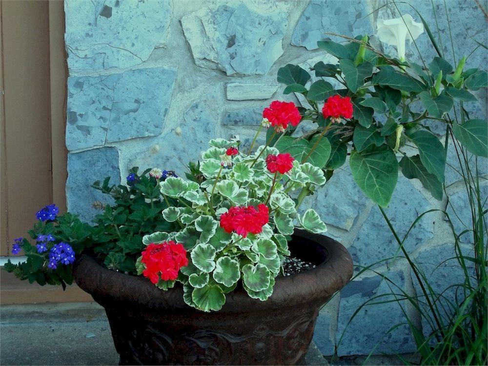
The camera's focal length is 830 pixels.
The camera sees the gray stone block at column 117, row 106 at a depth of 1791 millimeters.
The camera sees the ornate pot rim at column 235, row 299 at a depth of 1324 millimeters.
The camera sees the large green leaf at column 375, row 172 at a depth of 1439 millimeters.
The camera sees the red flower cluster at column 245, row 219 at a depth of 1252 millimeters.
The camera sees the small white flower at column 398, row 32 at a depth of 1479 millimeters.
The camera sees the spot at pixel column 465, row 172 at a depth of 1916 millimeters.
